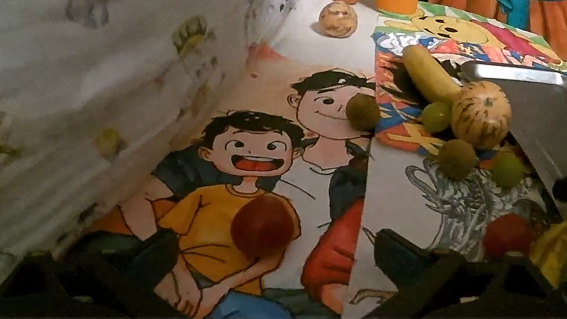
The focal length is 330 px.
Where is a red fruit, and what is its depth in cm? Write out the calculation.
Position in the image: (264, 226)
Opposite edges: (231, 236), (292, 216)
Size in pixels = sqrt((292 - 231)^2 + (236 - 216)^2) = 64 px
Physical size: about 3.3 cm
Depth = focal length * physical size / size in pixels = 330 * 3.3 / 64 = 17.0 cm
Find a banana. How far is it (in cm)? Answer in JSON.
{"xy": [437, 85], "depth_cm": 26.4}
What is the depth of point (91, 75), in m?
0.12
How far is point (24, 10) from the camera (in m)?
0.08
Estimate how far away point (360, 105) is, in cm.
24.6
